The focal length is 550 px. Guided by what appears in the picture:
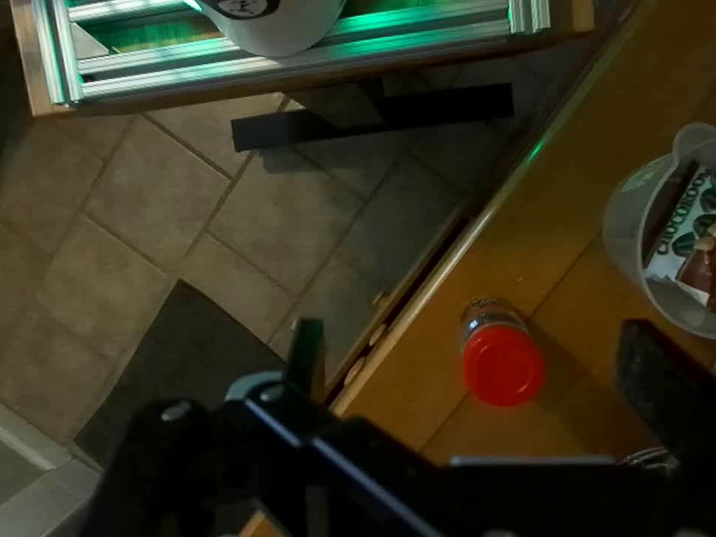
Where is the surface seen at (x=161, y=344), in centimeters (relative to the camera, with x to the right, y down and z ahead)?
(-52.8, 20.6, 148.5)

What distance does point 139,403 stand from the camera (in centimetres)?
153.5

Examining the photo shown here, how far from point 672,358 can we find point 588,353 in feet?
1.214

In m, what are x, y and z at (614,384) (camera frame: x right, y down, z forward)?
(0.225, 0.102, 0.474)

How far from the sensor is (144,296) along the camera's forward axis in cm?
146.9

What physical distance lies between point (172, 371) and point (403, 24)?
4.156 ft

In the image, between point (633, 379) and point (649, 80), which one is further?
point (649, 80)

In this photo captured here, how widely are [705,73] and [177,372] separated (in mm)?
1385

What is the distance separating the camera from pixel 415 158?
128.9 centimetres

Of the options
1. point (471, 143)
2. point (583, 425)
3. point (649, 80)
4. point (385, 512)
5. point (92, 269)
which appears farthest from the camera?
point (92, 269)

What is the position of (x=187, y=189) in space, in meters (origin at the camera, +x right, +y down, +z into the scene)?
(-0.430, -0.201, 1.396)

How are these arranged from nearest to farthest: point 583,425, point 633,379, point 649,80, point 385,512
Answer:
point 385,512
point 633,379
point 649,80
point 583,425

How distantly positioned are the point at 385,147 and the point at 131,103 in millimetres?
834

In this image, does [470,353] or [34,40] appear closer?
[470,353]

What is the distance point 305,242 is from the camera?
53.96 inches

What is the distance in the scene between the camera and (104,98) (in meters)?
0.506

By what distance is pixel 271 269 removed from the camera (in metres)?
1.398

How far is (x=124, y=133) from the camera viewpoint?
1395mm

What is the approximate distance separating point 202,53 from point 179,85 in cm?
3.6

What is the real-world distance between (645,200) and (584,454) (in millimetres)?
255

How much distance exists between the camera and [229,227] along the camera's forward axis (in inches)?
54.99

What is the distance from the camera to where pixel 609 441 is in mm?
483

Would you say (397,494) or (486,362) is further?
(486,362)
